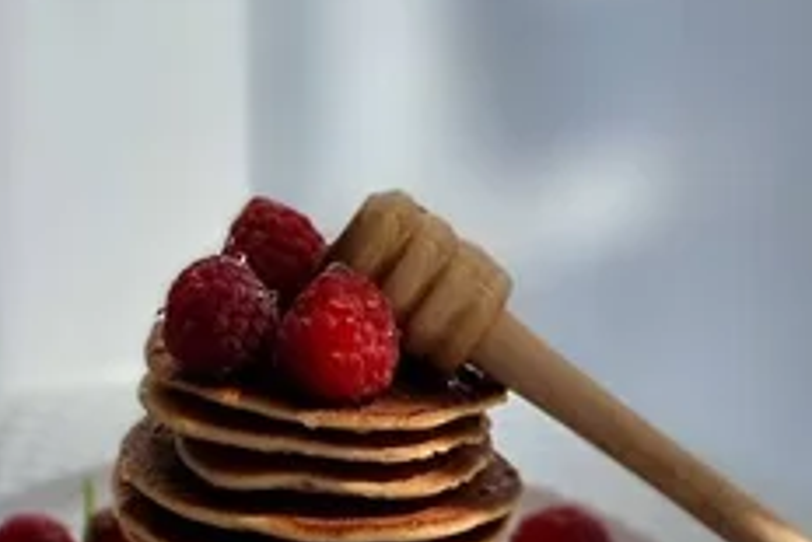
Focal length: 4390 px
the pancake @ 327,512 distance from the red raspberry @ 341,340 - 3.3 cm
true width of the red raspberry @ 341,340 - 2.2 cm
